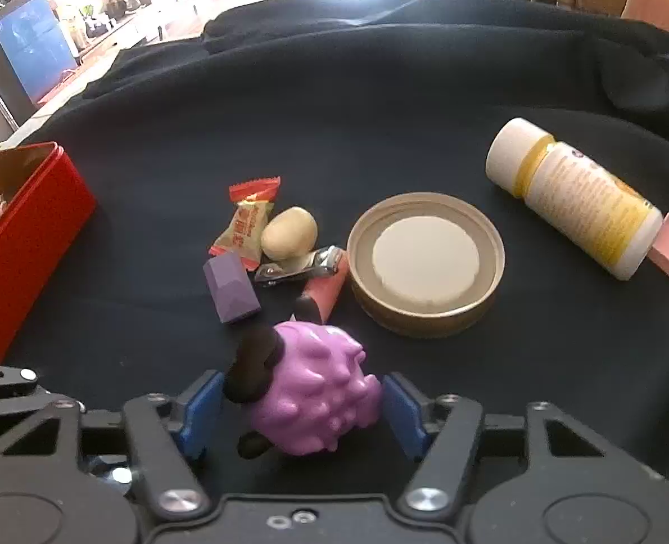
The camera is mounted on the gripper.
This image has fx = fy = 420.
The spot at pixel (x=48, y=167) is it farther from camera than the lid seen at (x=427, y=264)?
Answer: yes
What's the camera depth reading for the cloth seen at (x=371, y=95)?
Answer: 11.8 in
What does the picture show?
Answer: A robot gripper holds a bumpy purple toy with black parts, near a round lid, a white and yellow bottle, a wrapped sweet and other small items on a dark cloth.
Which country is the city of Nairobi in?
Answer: Kenya
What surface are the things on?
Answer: They are on a black cloth with some folds in it.
